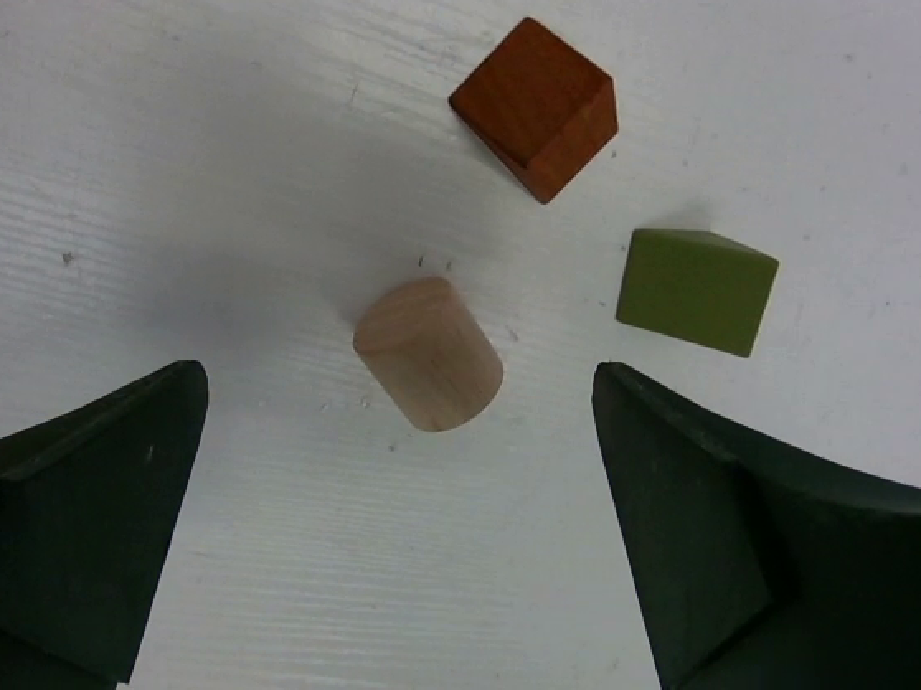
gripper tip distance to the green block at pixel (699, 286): 9.2 centimetres
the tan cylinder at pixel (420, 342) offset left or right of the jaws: Right by 0.6 centimetres
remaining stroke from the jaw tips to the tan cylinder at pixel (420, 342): 1.2 centimetres
